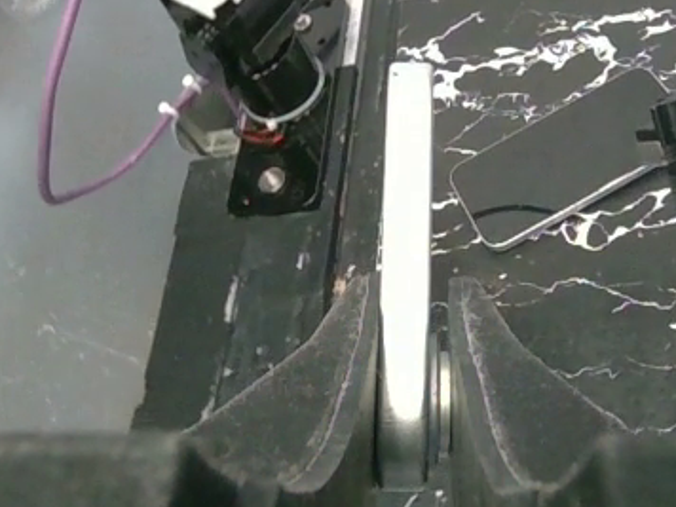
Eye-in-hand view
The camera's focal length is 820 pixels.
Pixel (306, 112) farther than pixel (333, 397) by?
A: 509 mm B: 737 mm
A
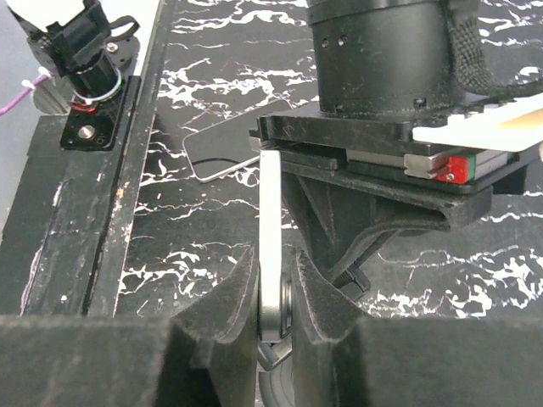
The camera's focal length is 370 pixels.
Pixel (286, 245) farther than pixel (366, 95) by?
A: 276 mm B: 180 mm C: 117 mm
A
